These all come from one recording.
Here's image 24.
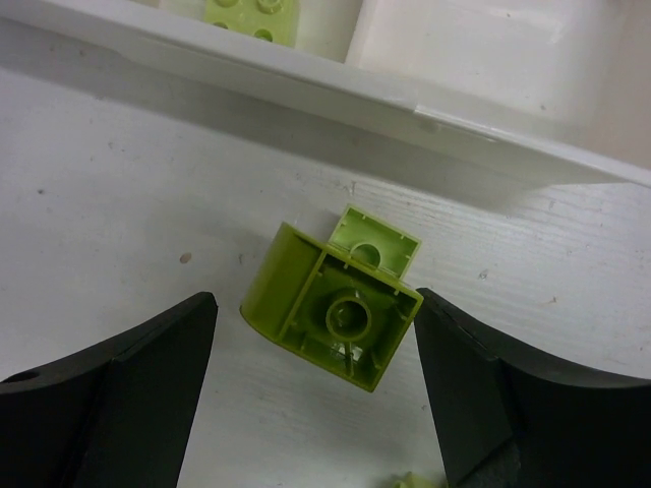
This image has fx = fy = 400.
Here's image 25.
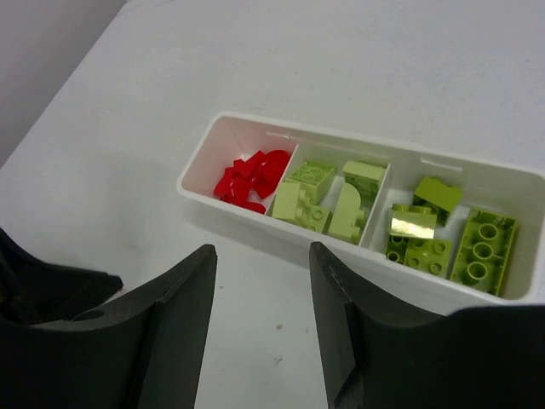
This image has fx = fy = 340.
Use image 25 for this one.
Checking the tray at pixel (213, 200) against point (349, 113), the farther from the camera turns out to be point (349, 113).
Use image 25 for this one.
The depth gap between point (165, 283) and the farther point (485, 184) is 6in.
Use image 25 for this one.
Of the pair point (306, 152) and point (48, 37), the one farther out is point (48, 37).
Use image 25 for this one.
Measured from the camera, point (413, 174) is 11in away.
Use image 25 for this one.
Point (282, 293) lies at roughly 12in from the camera.
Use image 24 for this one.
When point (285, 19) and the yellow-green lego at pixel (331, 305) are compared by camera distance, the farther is point (285, 19).
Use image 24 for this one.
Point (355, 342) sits 5in from the camera.
